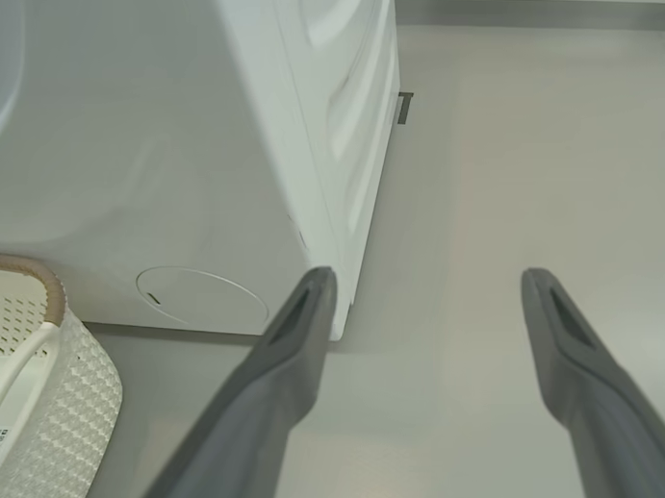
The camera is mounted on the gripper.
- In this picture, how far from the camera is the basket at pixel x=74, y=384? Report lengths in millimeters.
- The depth is 384 millimeters.
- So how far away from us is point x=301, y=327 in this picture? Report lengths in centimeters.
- 8.9 centimeters or so.
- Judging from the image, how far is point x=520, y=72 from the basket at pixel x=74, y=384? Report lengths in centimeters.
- Straight line: 71.6 centimeters.
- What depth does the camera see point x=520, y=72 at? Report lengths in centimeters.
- I'd say 72.3 centimeters.
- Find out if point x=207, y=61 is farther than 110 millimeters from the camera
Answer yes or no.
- yes
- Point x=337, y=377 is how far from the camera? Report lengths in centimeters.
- I'd estimate 44.1 centimeters.
